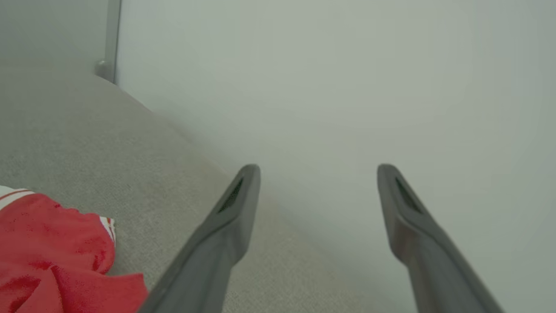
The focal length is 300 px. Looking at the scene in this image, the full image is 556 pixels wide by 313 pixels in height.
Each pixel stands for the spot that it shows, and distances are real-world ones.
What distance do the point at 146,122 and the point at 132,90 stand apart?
47.5cm

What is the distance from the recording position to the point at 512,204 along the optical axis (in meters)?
0.38

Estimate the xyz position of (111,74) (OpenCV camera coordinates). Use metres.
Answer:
(-0.518, -0.255, 0.976)

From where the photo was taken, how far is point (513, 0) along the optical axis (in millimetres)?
344

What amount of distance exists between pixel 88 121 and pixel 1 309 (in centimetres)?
33.5

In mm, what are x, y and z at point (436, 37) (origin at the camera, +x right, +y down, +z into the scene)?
(237, -179, 410)

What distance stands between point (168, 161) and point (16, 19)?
623 mm

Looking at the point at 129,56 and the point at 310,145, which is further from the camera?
the point at 129,56

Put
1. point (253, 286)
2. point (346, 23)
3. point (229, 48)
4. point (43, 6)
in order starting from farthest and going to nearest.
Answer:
point (43, 6) → point (229, 48) → point (346, 23) → point (253, 286)

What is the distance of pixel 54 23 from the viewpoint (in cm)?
79.4

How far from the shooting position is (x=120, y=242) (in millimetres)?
312

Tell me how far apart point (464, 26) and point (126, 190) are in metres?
0.50

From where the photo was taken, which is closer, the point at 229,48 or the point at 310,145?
the point at 310,145

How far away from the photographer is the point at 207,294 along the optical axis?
0.07 meters

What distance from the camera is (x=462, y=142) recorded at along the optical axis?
0.41m

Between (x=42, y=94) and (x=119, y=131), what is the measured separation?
14.0 centimetres

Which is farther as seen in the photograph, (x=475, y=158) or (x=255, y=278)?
(x=475, y=158)

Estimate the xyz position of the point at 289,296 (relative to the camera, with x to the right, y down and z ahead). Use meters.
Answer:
(0.013, 0.155, 0.325)

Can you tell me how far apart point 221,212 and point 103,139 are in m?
0.43

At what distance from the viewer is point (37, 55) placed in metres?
0.81

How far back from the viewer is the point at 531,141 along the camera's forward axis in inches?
14.02

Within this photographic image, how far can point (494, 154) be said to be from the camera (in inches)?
15.21

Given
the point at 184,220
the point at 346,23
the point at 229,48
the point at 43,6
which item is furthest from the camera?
the point at 43,6
